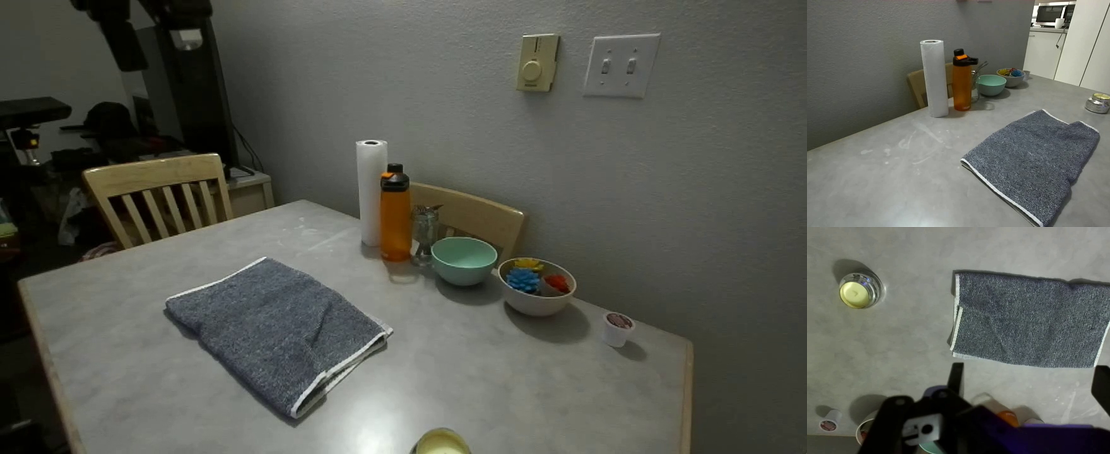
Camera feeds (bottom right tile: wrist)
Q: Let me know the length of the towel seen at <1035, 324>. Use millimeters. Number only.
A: 418
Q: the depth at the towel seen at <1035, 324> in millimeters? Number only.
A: 610
